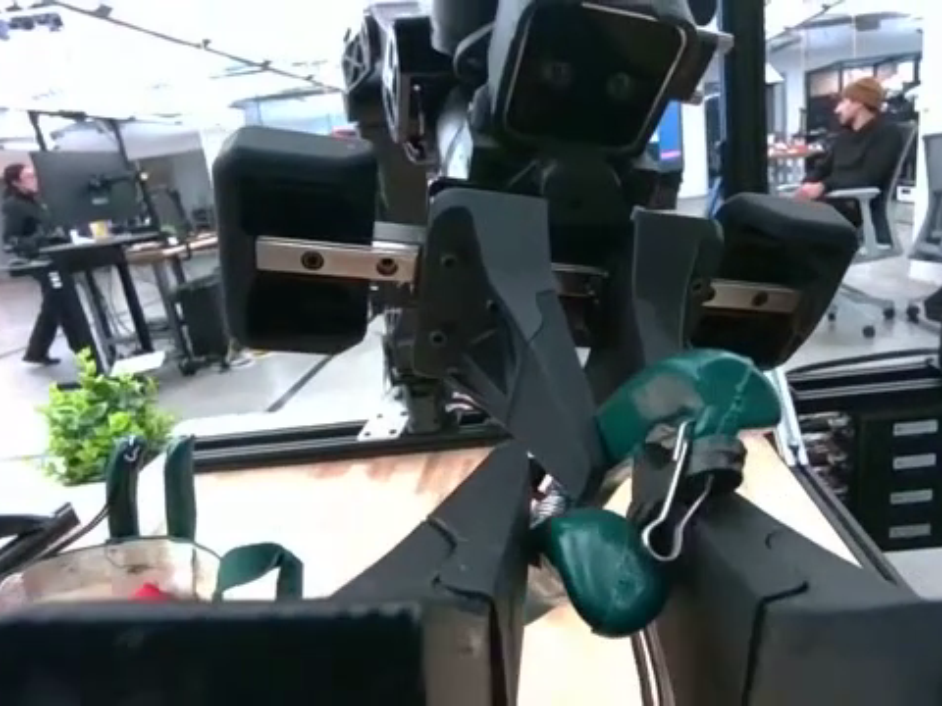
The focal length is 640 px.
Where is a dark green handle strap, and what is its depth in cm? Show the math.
Location: (252, 559)
Edge pixels: (218, 571), (303, 571)
Span in the image = 303 − 218 = 85 px
Real span ≈ 3.7 cm
Distance = focal length × real span / span in the image = 640 × 3.7 / 85 = 27.9 cm
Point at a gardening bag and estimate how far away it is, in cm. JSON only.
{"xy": [138, 565], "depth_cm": 32.0}
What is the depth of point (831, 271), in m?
0.205
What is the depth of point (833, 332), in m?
3.516
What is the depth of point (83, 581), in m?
0.319
